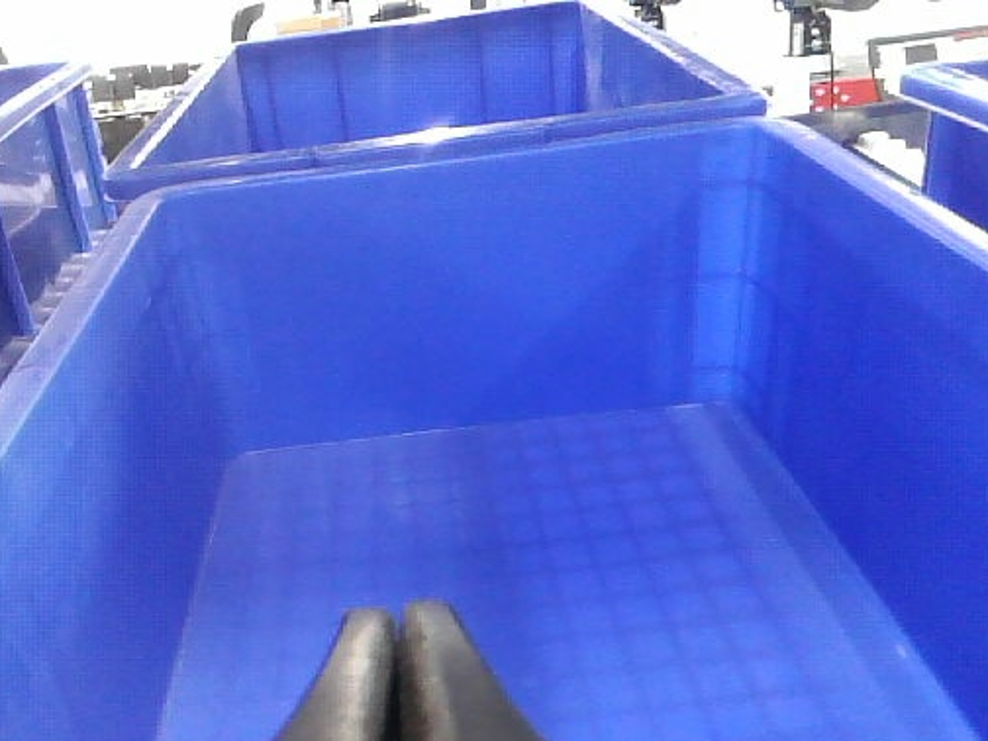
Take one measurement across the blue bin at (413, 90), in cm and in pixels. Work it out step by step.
Real size: about 38.1 cm
Edges: (148, 127), (691, 52)
Apparent size = sqrt((691 - 148)^2 + (127 - 52)^2) = 548 px
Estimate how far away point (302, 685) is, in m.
0.414
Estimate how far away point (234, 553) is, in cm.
50.5
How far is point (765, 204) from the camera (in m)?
0.498
